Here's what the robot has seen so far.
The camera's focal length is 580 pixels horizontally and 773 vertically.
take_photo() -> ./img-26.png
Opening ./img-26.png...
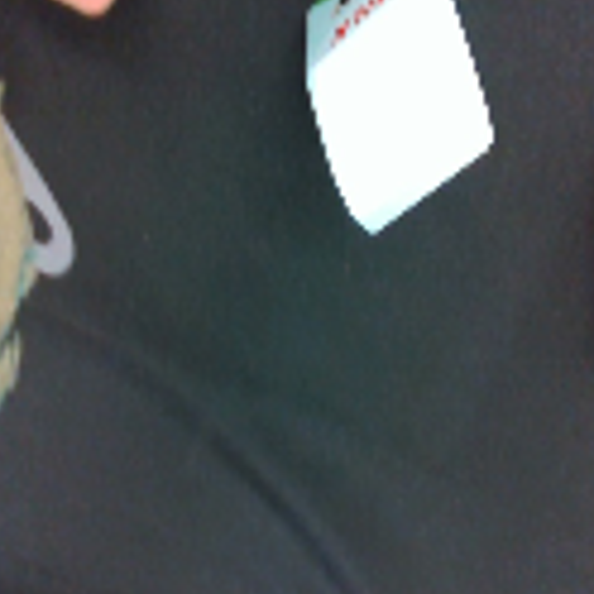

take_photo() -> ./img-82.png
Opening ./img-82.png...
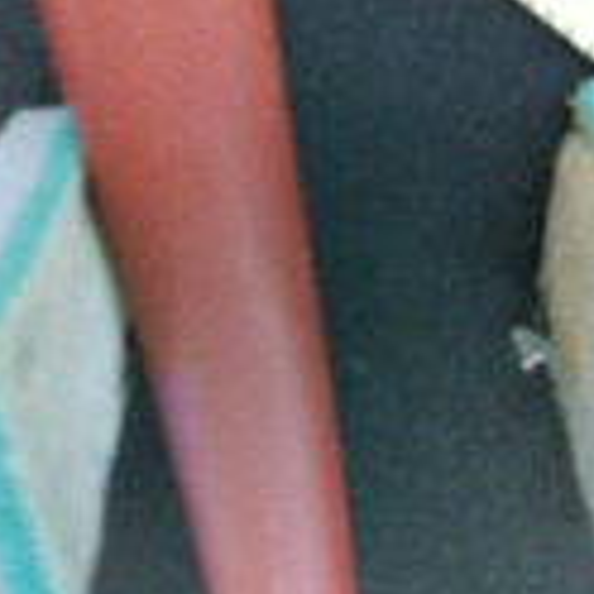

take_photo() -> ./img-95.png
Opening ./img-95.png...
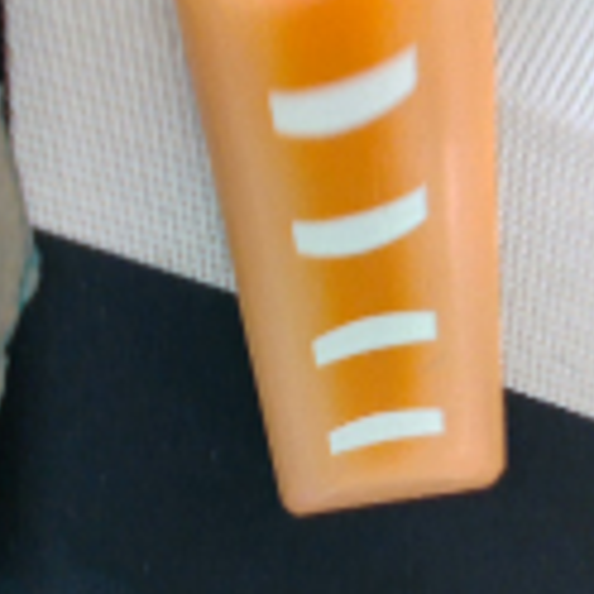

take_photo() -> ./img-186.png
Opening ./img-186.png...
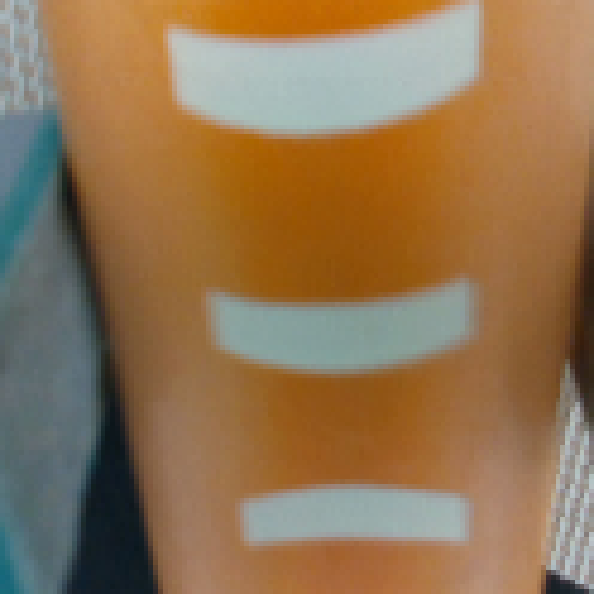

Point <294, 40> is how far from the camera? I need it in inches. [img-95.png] 3.9
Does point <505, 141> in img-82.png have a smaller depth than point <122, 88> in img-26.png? yes
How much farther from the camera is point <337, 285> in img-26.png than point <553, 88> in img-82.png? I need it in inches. 7.7
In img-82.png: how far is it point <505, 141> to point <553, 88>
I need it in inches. 0.3
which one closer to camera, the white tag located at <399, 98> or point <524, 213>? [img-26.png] white tag located at <399, 98>
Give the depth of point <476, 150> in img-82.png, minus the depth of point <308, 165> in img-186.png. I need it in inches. 1.0
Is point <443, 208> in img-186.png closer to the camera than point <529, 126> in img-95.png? yes
